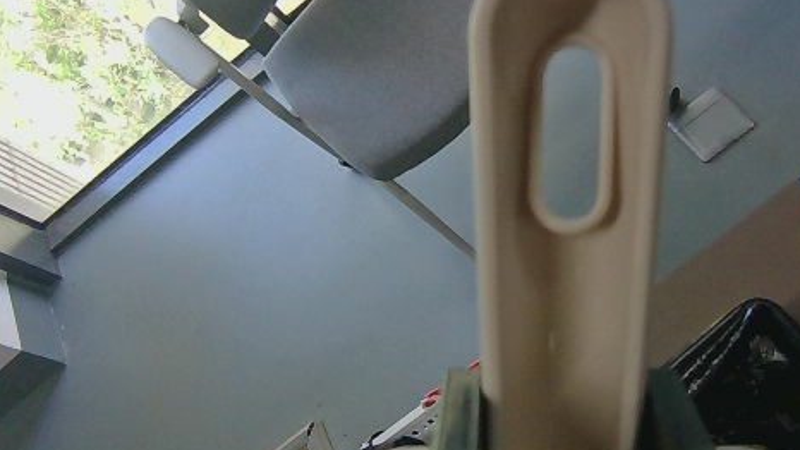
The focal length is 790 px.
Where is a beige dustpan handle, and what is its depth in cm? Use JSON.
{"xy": [563, 284], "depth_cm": 14.0}
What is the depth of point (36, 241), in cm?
229.5
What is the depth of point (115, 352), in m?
2.005
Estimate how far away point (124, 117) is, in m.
2.268
